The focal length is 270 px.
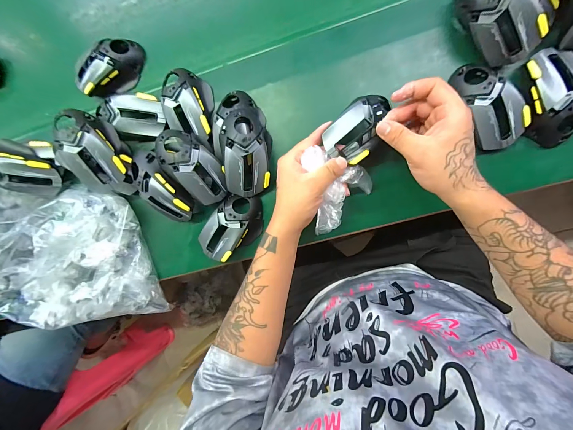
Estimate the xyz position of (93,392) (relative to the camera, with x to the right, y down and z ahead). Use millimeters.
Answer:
(-640, 591, 888)

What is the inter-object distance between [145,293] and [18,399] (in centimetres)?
57.8

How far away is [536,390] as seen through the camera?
204 millimetres

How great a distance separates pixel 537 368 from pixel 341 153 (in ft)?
0.914

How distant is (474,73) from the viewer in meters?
0.362

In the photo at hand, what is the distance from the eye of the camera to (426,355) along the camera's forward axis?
26.0 cm

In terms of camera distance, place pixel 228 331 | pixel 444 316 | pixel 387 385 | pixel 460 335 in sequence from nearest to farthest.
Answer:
1. pixel 387 385
2. pixel 460 335
3. pixel 444 316
4. pixel 228 331

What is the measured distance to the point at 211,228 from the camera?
404mm

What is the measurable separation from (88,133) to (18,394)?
0.725 m

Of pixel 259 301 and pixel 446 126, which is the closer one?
pixel 446 126

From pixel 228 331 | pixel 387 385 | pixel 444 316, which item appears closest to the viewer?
pixel 387 385

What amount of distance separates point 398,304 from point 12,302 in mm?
563

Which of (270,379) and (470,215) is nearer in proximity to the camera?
(470,215)

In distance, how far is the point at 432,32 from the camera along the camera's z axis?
367mm

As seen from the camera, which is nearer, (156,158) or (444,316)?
(444,316)

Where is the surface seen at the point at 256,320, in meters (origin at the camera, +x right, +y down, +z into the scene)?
(-0.040, 0.140, 0.356)

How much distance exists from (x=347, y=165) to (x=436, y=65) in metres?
0.189

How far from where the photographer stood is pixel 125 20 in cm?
42.7

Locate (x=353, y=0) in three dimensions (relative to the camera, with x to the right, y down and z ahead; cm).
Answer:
(9.6, -30.6, 38.2)

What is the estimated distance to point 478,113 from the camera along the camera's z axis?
1.133ft

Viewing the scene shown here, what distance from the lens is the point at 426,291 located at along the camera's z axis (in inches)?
14.70

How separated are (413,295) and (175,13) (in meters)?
0.554

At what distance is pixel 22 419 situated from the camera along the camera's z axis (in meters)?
0.663
